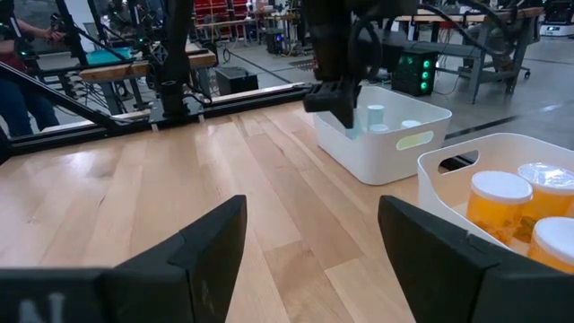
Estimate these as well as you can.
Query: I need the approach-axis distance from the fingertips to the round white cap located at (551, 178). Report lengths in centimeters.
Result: 14.3 centimeters.
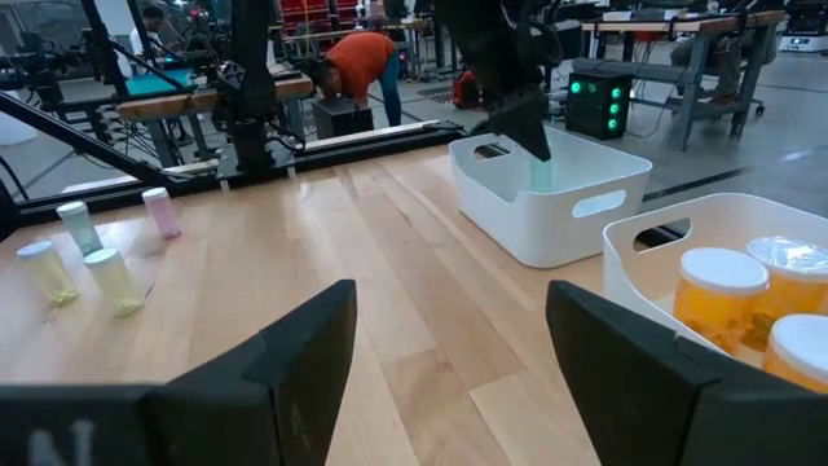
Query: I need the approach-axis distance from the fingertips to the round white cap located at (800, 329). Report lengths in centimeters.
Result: 9.0 centimeters.
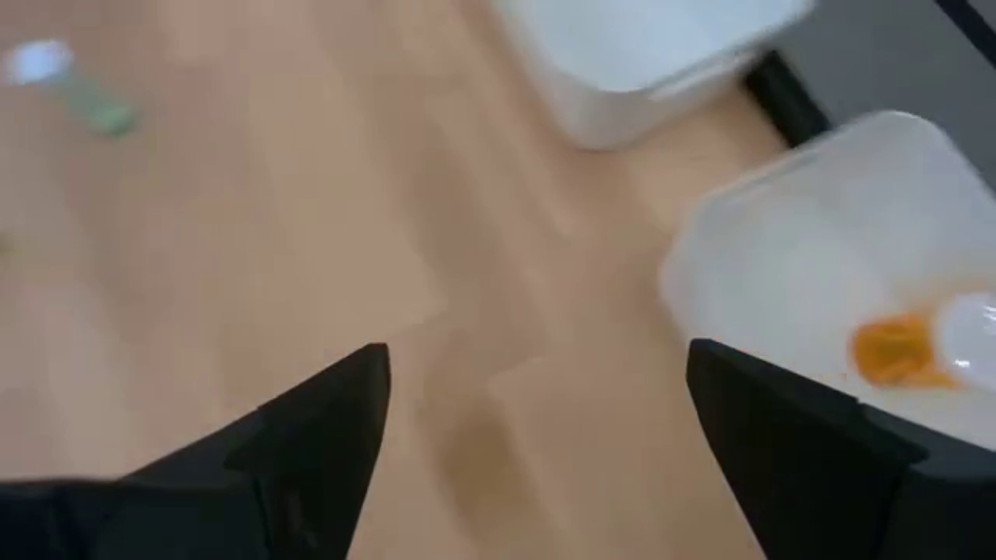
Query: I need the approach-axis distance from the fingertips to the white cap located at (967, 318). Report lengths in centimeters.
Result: 11.9 centimeters.
